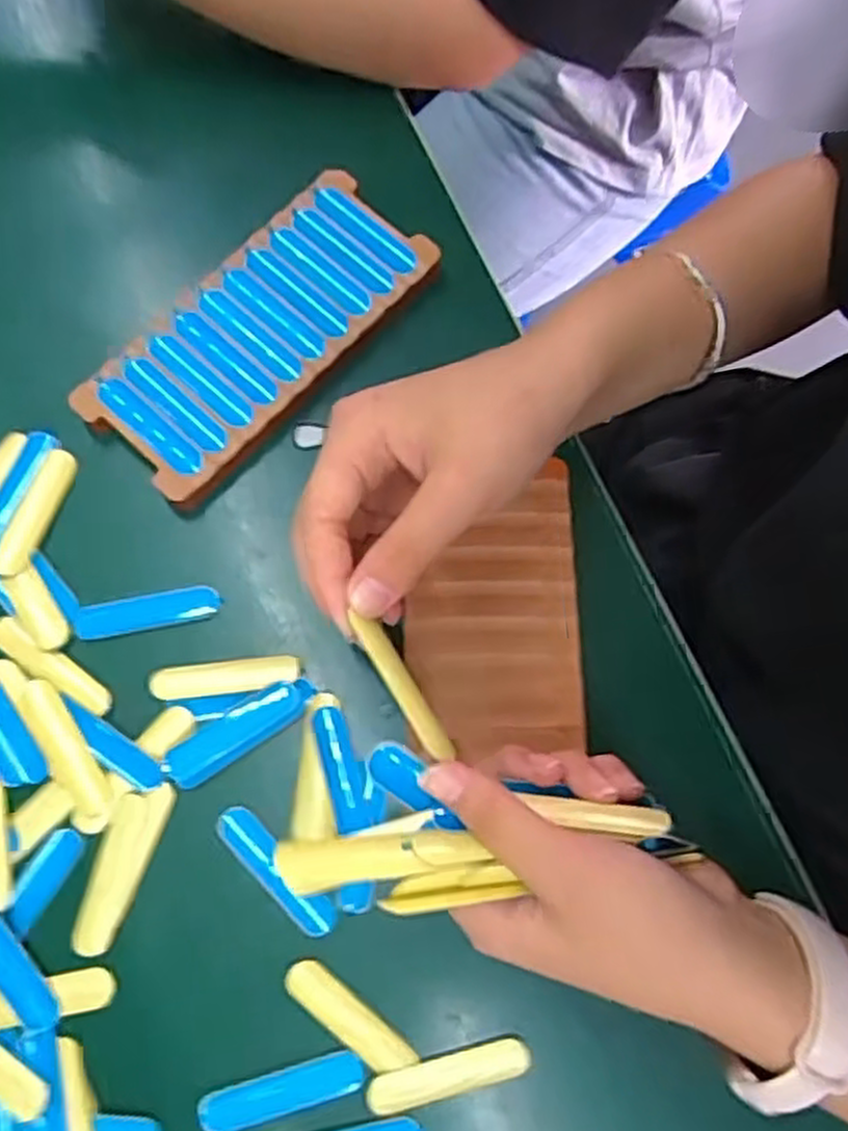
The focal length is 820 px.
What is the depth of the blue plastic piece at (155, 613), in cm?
36.3
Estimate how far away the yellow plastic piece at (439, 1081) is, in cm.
32.1
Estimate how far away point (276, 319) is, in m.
0.388
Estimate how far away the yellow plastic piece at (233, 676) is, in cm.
35.6
